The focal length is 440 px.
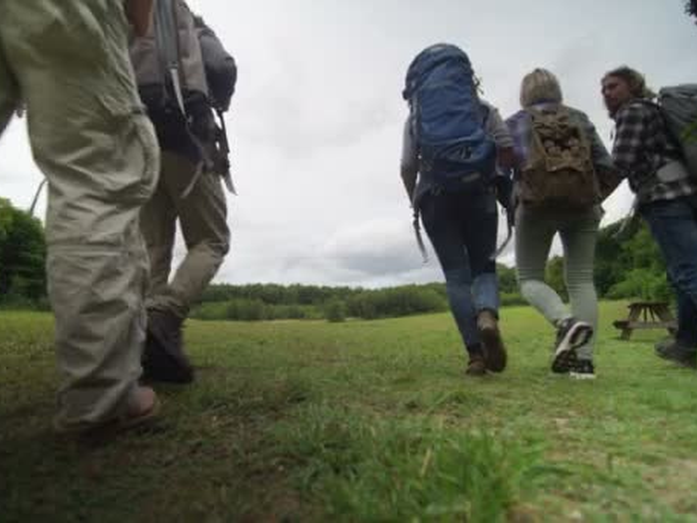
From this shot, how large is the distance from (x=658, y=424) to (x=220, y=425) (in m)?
1.57

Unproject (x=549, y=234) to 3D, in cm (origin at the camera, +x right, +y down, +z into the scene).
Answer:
(142, -19, 319)

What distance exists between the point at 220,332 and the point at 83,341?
6874mm

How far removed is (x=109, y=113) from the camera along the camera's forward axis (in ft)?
4.58

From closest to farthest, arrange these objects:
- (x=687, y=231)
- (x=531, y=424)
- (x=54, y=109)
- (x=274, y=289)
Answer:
(x=54, y=109)
(x=531, y=424)
(x=687, y=231)
(x=274, y=289)

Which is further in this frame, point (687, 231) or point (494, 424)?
point (687, 231)

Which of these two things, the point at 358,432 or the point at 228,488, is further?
the point at 358,432

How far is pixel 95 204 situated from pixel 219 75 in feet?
4.66

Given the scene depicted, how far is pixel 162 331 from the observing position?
221 centimetres

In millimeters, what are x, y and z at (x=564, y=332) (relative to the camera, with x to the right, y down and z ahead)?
(1364, 451, 2857)

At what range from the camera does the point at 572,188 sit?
2848 millimetres

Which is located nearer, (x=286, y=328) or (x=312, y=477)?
(x=312, y=477)

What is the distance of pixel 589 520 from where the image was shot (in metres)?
0.93

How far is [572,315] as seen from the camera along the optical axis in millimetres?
2953

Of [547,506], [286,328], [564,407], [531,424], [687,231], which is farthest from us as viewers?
[286,328]

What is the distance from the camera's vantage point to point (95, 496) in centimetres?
101

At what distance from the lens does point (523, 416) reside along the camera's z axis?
5.75ft

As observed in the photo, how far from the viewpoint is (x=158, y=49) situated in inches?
85.4

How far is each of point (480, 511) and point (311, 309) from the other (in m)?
29.9

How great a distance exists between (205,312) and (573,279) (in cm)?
2188

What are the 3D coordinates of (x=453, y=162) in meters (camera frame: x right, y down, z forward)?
(0.65, -0.62, 2.78)

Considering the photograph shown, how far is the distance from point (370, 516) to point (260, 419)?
84 centimetres

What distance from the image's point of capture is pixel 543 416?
1755 mm
